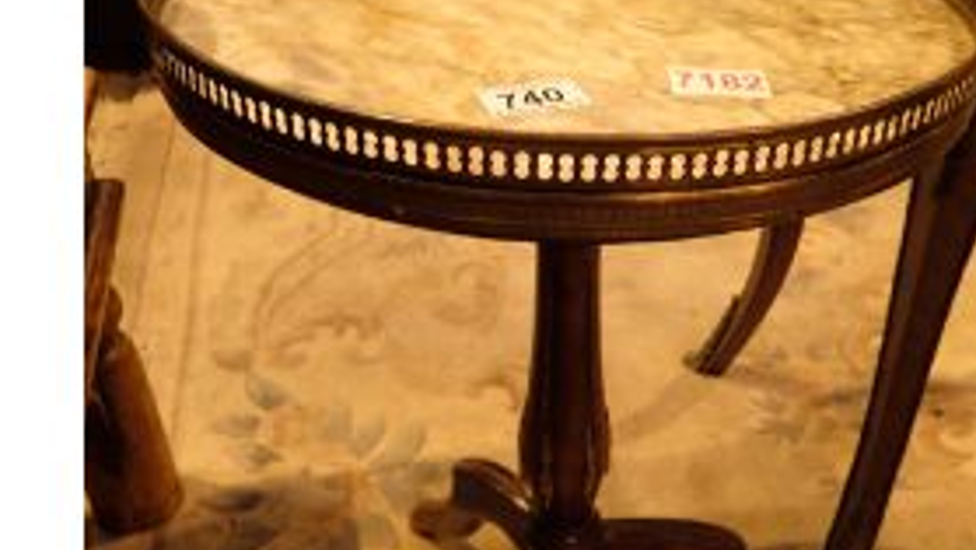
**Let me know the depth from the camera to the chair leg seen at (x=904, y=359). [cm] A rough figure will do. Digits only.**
112

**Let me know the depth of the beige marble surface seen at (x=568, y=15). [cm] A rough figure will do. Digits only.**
95

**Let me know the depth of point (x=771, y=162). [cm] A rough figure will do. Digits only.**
81

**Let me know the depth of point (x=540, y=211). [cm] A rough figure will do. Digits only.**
80

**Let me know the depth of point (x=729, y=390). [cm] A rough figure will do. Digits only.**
142

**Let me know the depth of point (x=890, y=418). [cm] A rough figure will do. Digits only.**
114

